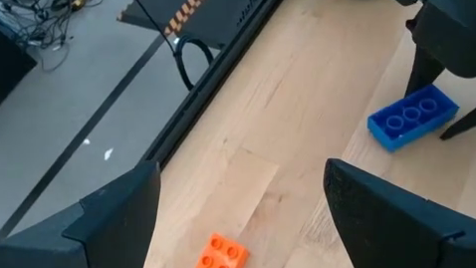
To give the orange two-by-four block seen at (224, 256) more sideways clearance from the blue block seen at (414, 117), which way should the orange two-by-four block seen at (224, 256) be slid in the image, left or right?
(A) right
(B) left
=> (B)
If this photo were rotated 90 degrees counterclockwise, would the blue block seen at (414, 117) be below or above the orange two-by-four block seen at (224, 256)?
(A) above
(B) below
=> (A)
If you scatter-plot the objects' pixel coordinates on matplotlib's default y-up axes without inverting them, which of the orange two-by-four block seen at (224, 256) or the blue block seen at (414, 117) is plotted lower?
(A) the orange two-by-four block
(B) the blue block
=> (B)
